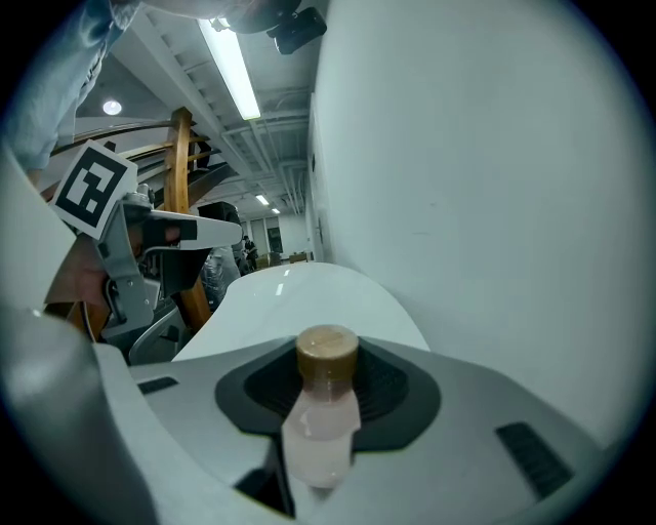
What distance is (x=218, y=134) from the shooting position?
0.884m

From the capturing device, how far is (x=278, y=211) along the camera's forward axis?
8.626 ft

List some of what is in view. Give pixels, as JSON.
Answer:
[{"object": "small bottle", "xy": [322, 410]}]
